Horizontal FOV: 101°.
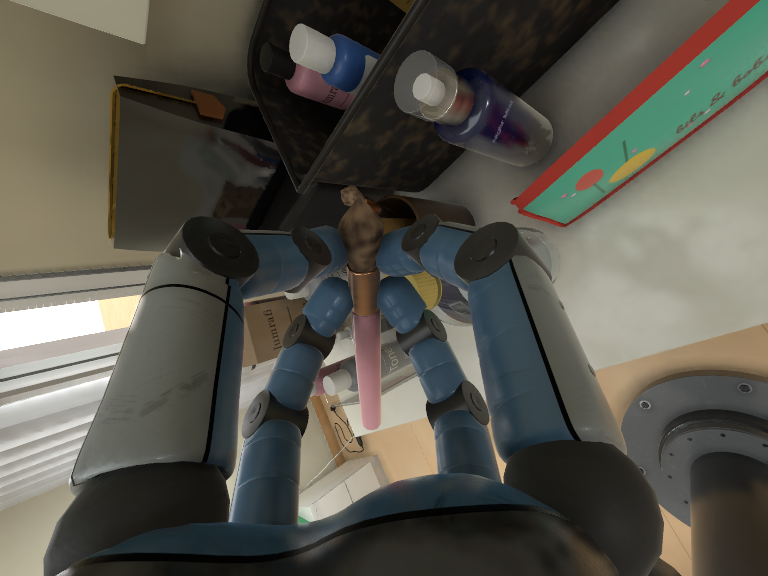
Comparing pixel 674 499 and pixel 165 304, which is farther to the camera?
pixel 674 499

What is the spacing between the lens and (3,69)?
0.29 meters

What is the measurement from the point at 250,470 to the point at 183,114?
1.145 feet

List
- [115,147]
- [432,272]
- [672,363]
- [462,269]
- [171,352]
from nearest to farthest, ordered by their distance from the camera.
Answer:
[171,352] < [462,269] < [432,272] < [115,147] < [672,363]

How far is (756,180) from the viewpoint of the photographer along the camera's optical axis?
249 millimetres

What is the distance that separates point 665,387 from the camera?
896 mm

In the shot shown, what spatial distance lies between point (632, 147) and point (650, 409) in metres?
1.01

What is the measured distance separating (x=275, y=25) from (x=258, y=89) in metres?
0.07

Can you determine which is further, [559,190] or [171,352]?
[559,190]

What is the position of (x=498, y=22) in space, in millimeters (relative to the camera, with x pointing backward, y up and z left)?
(-248, 208, -89)

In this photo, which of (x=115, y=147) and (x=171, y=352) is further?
(x=115, y=147)

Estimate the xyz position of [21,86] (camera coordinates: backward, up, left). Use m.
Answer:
(-0.310, 0.197, 0.355)

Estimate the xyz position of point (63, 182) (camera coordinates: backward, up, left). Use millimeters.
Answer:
(-416, 138, 420)

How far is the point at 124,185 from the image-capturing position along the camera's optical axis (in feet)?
1.16

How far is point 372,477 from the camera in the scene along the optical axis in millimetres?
1796

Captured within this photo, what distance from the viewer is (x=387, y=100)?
0.27 m

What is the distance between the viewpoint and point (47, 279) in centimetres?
54.5

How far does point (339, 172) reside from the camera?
330mm

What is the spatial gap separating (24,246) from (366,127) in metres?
0.57

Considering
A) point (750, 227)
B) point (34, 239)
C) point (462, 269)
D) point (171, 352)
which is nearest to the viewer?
point (171, 352)

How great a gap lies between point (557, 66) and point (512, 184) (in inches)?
4.70

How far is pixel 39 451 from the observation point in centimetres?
88.1

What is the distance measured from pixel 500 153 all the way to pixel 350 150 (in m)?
0.14
